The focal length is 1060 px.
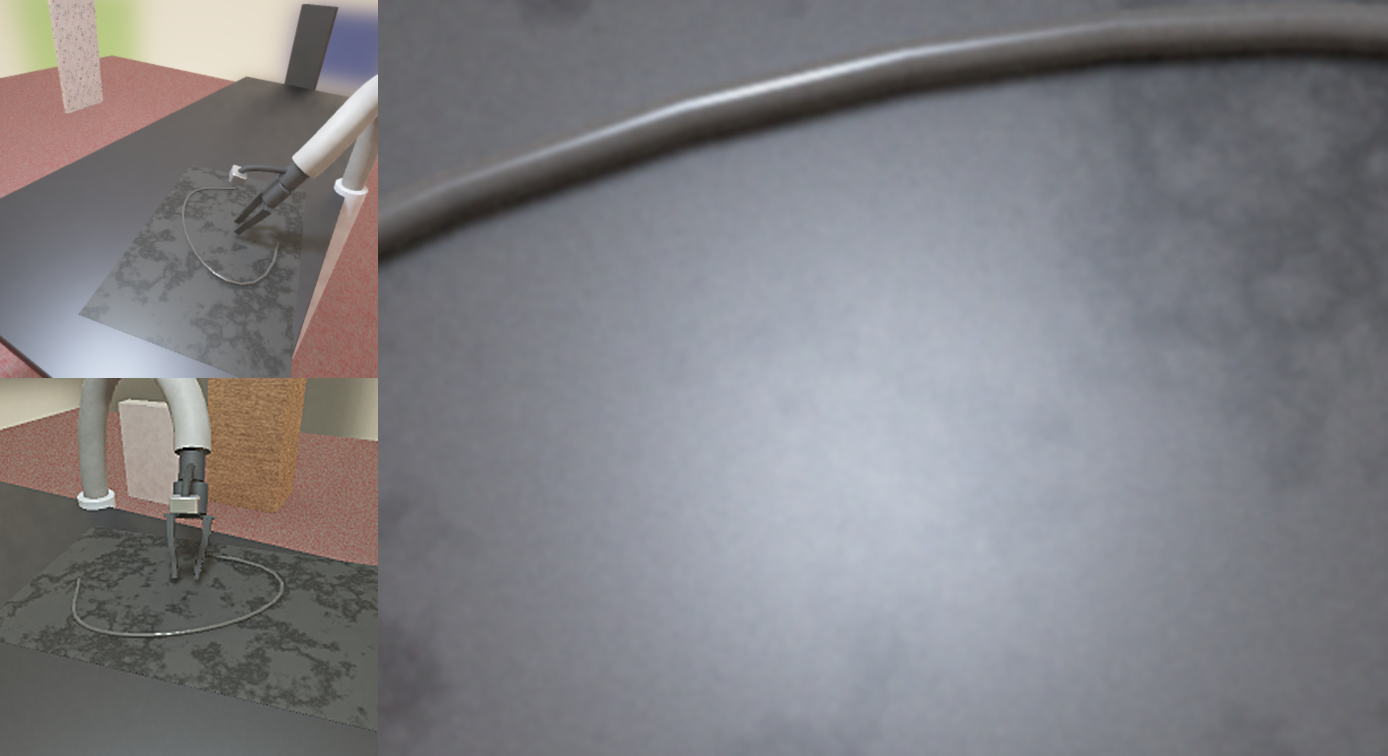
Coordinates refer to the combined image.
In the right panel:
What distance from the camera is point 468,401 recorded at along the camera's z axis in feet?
0.501

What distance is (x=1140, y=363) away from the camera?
0.156 m

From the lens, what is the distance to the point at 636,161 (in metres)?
0.167

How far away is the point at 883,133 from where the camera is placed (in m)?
0.170

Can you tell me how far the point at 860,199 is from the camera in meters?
0.166

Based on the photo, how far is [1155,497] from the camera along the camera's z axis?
149mm

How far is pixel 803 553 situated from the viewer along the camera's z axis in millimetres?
145
